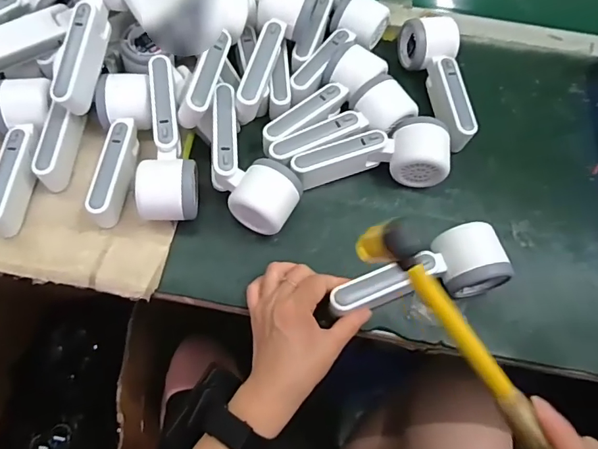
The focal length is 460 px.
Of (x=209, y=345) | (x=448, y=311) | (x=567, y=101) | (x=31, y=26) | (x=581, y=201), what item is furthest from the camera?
(x=209, y=345)

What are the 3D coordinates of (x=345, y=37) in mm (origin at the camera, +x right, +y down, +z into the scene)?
(52, -218, 533)

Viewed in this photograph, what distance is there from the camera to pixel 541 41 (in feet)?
2.036

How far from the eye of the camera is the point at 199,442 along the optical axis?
37.2 cm

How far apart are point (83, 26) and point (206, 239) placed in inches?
9.34

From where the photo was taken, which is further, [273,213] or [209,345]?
[209,345]

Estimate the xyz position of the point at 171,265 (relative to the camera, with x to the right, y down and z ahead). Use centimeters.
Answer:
(-12.5, 4.0, 44.2)

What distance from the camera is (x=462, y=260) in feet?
1.370

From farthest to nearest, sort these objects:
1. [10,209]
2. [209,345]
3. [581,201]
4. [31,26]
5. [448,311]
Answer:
[209,345]
[581,201]
[31,26]
[10,209]
[448,311]

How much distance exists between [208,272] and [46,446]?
0.650m

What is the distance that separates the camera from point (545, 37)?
2.041 ft

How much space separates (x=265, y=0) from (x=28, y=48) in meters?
0.257

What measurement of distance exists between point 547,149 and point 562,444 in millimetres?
363

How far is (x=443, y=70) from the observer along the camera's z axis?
1.723 feet

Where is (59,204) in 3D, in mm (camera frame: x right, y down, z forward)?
(-245, -21, 452)

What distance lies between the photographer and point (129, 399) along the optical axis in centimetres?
64.7

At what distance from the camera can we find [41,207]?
0.450m

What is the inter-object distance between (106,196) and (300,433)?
0.637m

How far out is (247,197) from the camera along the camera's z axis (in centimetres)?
42.6

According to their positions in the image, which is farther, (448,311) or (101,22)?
(101,22)

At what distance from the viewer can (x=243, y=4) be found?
48.4cm

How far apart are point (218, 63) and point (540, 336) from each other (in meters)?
0.402

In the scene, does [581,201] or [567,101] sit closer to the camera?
[581,201]
